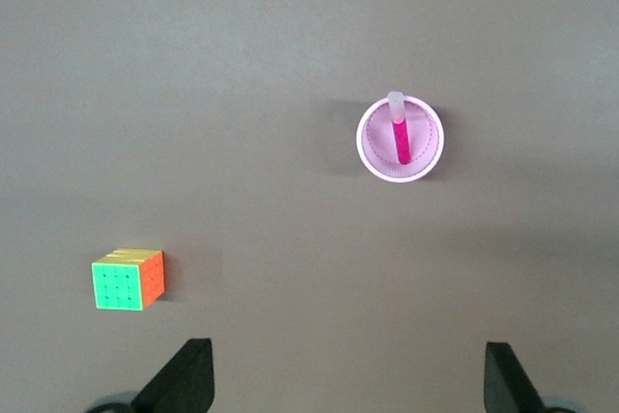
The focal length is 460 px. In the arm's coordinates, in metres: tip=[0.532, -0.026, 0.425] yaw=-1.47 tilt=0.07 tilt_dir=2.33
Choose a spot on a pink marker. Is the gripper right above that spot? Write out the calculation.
Pink marker: pixel (396, 106)
Spot straight below the gripper: (389, 199)
Offset right in the picture ≈ 0.012 m
Offset up in the picture ≈ 0.108 m
Picture right, in the arm's axes = (cos(yaw), sin(yaw)) = (cos(-1.47), sin(-1.47)) = (0.101, -0.995)
Picture up, in the arm's axes = (-sin(yaw), cos(yaw)) = (0.995, 0.101)
Move = offset right · picture right + offset up · picture up = 0.012 · (0.101, -0.995) + 0.108 · (0.995, 0.101) = (0.109, -0.001) m
Target = tip + move = (0.532, -0.026) + (0.109, -0.001) = (0.641, -0.027) m
Distance to move = √(0.109² + (-0.001)²) = 0.109 m
Lined up (within 0.02 m)? 0.109 ≥ 0.02, so no
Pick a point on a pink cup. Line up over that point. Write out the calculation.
Pink cup: pixel (376, 142)
Spot straight below the gripper: (389, 199)
Offset right in the picture ≈ -0.015 m
Offset up in the picture ≈ 0.072 m
Picture right, in the arm's axes = (cos(yaw), sin(yaw)) = (cos(-1.47), sin(-1.47)) = (0.101, -0.995)
Picture up, in the arm's axes = (-sin(yaw), cos(yaw)) = (0.995, 0.101)
Move = offset right · picture right + offset up · picture up = -0.015 · (0.101, -0.995) + 0.072 · (0.995, 0.101) = (0.070, 0.022) m
Target = tip + move = (0.532, -0.026) + (0.070, 0.022) = (0.602, -0.004) m
Distance to move = √(0.070² + 0.022²) = 0.073 m
Lined up to begin with (within 0.02 m)? 0.073 ≥ 0.02, so no
